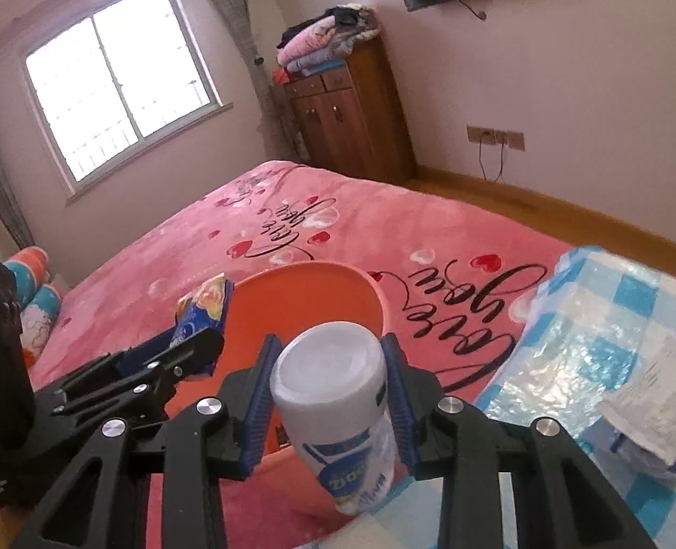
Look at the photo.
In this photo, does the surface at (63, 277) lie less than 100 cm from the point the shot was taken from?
No.
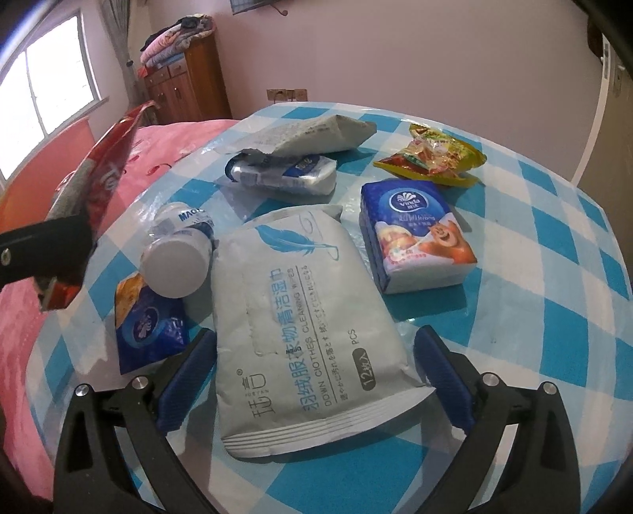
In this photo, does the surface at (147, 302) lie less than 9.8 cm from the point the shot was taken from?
No.
